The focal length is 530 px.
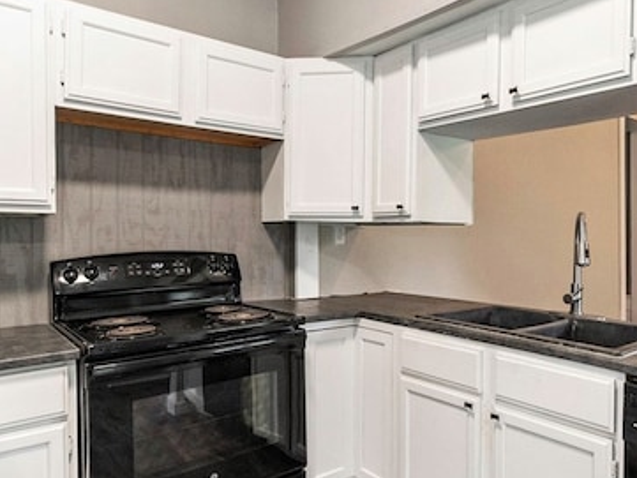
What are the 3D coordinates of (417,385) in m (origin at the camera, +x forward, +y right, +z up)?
(2.09, 0.41, -0.60)

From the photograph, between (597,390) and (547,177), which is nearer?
(597,390)

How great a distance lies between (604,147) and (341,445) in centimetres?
302

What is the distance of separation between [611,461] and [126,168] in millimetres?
2277

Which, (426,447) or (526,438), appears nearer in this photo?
(526,438)

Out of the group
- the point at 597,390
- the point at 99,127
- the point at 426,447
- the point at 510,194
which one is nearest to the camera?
the point at 597,390

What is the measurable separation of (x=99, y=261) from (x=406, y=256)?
5.67ft

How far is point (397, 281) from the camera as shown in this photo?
10.7 ft

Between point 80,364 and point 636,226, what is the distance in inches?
180

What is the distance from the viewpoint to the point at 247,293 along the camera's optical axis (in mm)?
2873

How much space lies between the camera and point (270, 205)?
2.83 metres

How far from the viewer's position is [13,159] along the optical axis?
2.03 meters

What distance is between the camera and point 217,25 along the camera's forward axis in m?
2.90

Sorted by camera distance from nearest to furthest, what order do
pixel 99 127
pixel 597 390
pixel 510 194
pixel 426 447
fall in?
1. pixel 597 390
2. pixel 426 447
3. pixel 99 127
4. pixel 510 194

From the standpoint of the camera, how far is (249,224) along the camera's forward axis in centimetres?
289

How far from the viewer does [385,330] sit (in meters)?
2.28

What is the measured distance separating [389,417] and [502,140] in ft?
7.29

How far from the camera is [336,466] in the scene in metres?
2.39

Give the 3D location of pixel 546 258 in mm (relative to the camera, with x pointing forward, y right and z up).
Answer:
(3635, 1660, -142)

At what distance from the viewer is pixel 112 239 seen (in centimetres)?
251

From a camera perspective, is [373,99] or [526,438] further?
[373,99]

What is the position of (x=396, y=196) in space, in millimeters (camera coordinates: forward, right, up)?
(2415, 366, 190)

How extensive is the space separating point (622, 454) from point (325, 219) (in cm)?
168
